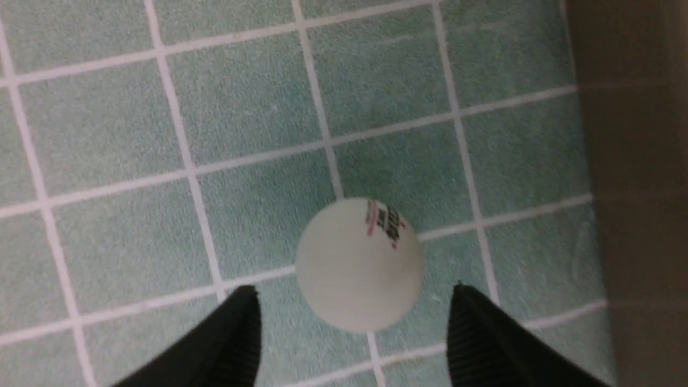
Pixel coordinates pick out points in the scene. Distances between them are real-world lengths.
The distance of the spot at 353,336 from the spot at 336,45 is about 4 inches.
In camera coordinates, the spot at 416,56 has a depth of 7 inches.
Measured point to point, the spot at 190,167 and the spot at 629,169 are 6 inches apart.
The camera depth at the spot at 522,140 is 7 inches.
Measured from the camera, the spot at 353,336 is 7 inches away.
